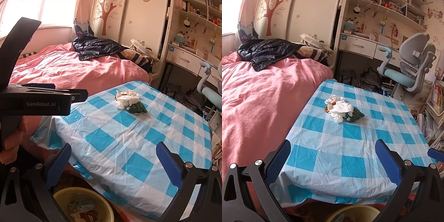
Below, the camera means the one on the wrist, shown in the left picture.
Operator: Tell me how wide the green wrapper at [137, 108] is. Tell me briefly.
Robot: The green wrapper at [137, 108] is roughly 1.4 inches across.
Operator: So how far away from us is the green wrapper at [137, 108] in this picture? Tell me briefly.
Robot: The green wrapper at [137, 108] lies at roughly 13.2 inches from the camera.
